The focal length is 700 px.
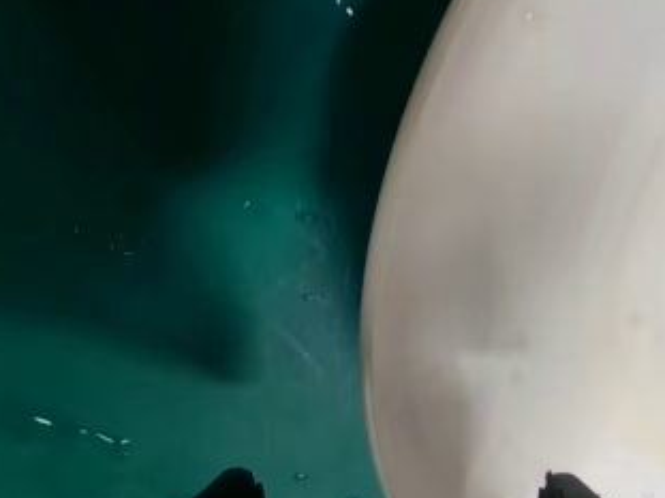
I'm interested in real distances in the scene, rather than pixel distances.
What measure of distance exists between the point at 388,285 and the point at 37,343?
5.1cm

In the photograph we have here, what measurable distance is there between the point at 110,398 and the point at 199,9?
6.0cm

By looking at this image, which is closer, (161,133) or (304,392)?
(161,133)

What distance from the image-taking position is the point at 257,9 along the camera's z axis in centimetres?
8.6

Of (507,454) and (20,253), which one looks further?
(507,454)

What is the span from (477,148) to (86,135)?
0.168 ft

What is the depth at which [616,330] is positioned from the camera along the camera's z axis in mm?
113

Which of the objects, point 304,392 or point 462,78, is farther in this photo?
point 304,392

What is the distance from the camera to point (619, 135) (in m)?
0.098

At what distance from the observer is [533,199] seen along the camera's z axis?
10.0 centimetres

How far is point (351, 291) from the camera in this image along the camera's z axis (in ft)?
0.344

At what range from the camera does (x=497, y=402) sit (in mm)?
116

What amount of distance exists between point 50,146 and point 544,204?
68 mm

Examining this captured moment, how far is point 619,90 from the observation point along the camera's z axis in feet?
0.310

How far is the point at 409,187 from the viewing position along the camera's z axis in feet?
0.320

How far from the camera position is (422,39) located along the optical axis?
89mm

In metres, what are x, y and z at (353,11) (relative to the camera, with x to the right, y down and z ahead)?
(0.003, -0.029, 0.087)

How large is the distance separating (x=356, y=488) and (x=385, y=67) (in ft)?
0.250

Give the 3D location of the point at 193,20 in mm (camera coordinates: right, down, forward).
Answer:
(-16, -27, 85)

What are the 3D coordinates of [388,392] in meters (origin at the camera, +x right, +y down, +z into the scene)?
(0.009, 0.023, 0.112)
